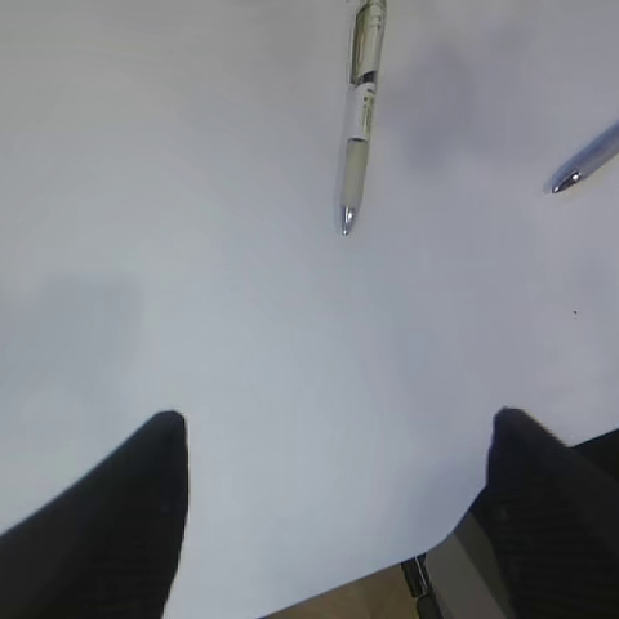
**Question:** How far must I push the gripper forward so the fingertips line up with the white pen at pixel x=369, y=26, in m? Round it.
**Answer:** ~0.29m

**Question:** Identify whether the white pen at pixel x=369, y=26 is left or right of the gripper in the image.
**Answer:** right

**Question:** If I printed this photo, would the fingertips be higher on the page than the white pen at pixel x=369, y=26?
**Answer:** no

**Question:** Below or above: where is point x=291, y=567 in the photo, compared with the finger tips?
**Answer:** below

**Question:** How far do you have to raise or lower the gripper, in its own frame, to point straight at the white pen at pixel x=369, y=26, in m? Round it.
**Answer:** up 0.08m

